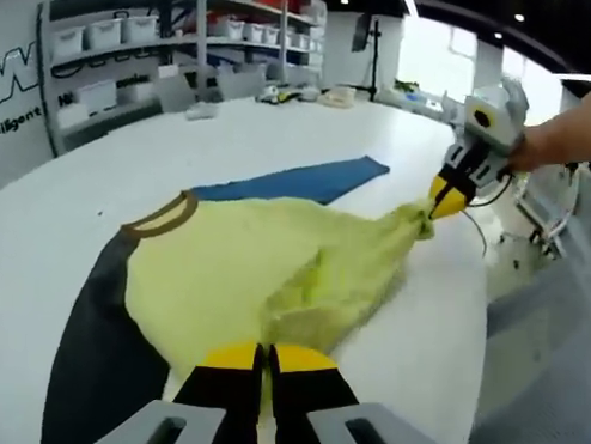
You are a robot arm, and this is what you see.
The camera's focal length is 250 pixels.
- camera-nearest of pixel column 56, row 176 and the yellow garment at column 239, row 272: The yellow garment at column 239, row 272.
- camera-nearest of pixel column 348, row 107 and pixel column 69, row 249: Pixel column 69, row 249.
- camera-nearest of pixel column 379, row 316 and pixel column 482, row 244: Pixel column 379, row 316.
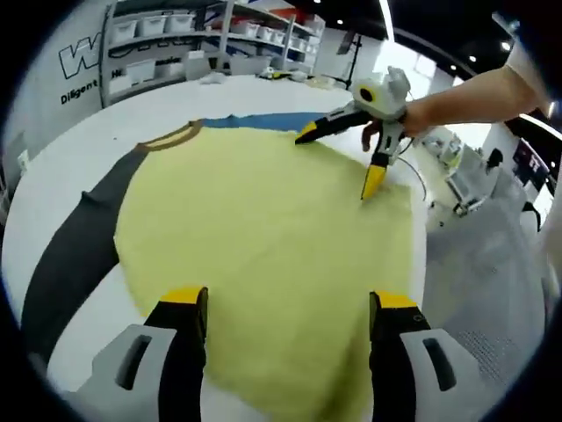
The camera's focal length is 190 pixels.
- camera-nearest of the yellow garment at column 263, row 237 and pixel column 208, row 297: Pixel column 208, row 297.
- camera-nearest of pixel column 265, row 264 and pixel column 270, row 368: Pixel column 270, row 368.
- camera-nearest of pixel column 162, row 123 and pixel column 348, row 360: Pixel column 348, row 360.
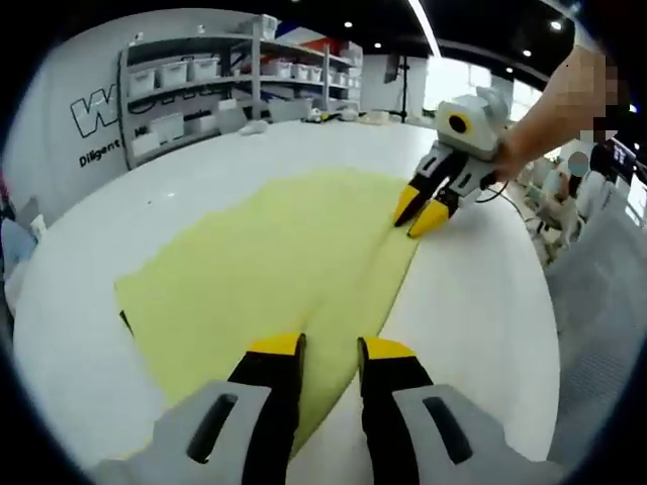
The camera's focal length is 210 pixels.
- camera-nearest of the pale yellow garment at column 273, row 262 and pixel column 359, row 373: Pixel column 359, row 373.
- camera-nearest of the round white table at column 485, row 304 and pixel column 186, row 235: The round white table at column 485, row 304.
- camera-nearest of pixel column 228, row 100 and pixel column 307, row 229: Pixel column 307, row 229.
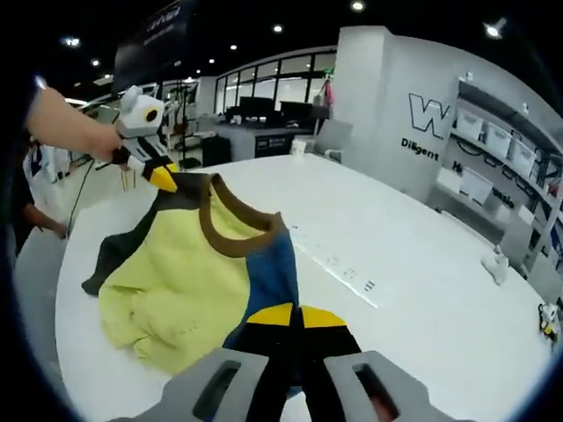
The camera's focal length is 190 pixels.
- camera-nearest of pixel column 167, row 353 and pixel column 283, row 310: Pixel column 283, row 310.
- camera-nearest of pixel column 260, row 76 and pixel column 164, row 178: Pixel column 164, row 178.
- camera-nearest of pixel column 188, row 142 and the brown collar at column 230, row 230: The brown collar at column 230, row 230.
